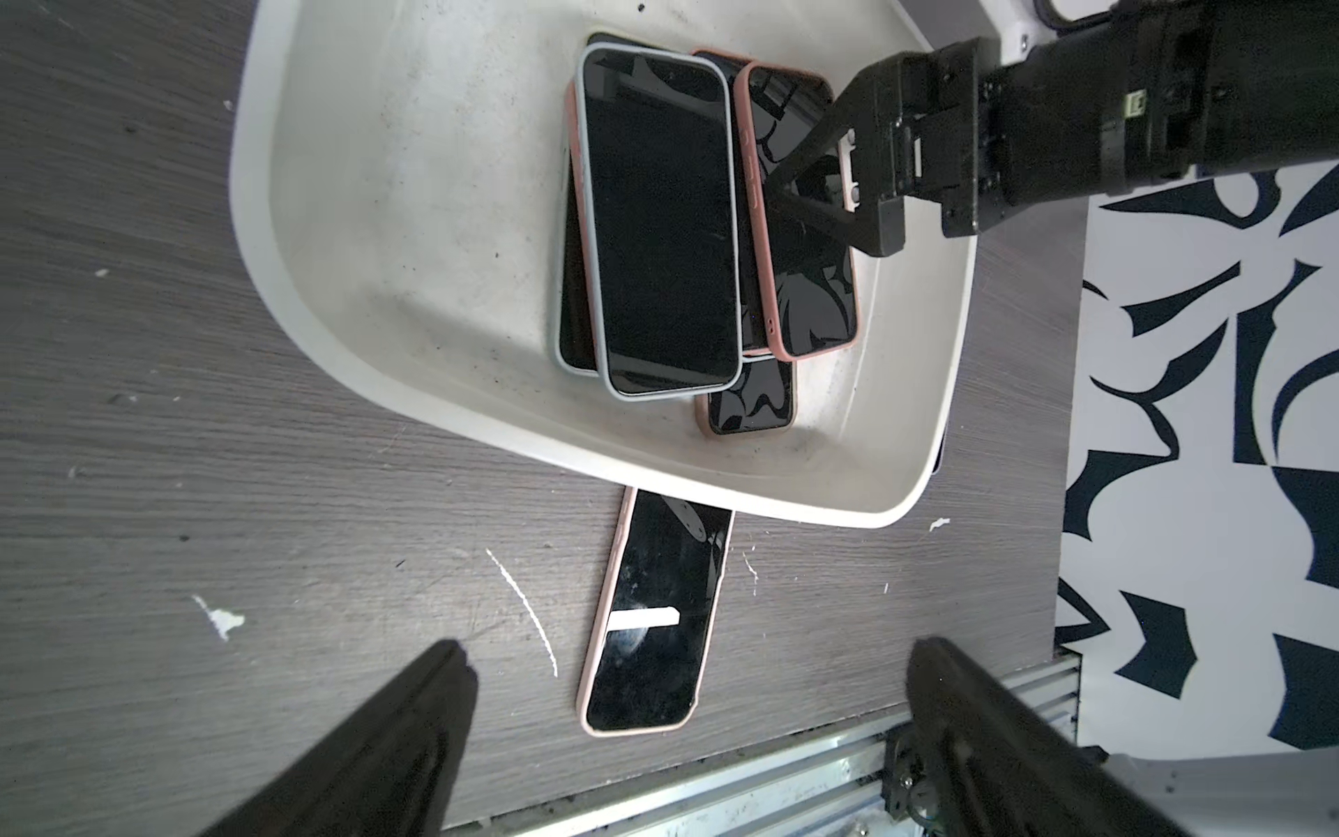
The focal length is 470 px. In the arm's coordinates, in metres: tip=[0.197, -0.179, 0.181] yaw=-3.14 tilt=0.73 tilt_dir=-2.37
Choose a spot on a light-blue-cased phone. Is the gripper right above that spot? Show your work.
Light-blue-cased phone: at (660, 216)
Going straight down, the gripper lands at: (497, 517)
Error right in the picture ≈ 0.065 m
Error up in the picture ≈ 0.140 m
Picture right, in the arm's axes = (cos(yaw), sin(yaw)) = (cos(-3.14), sin(-3.14)) = (-1.000, -0.002)
Picture up, in the arm's axes = (-sin(yaw), cos(yaw)) = (0.002, -1.000)
Move = error right · picture right + error up · picture up = 0.065 · (-1.000, -0.002) + 0.140 · (0.002, -1.000) = (-0.065, -0.140) m
Goal = tip + move = (0.197, -0.179) + (-0.065, -0.140) = (0.132, -0.319) m
Length of the move = √((-0.065)² + (-0.140)²) = 0.154 m
Lined up (within 0.02 m)? 0.154 ≥ 0.02, so no
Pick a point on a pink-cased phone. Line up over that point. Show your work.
Pink-cased phone: at (804, 289)
Going straight down, the gripper lands at: (497, 517)
Error right in the picture ≈ 0.151 m
Error up in the picture ≈ 0.114 m
Picture right, in the arm's axes = (cos(yaw), sin(yaw)) = (cos(-3.14), sin(-3.14)) = (-1.000, -0.002)
Picture up, in the arm's axes = (-sin(yaw), cos(yaw)) = (0.002, -1.000)
Move = error right · picture right + error up · picture up = 0.151 · (-1.000, -0.002) + 0.114 · (0.002, -1.000) = (-0.151, -0.114) m
Goal = tip + move = (0.197, -0.179) + (-0.151, -0.114) = (0.046, -0.293) m
Length of the move = √((-0.151)² + (-0.114)²) = 0.189 m
Lined up already (within 0.02 m)? 0.189 ≥ 0.02, so no
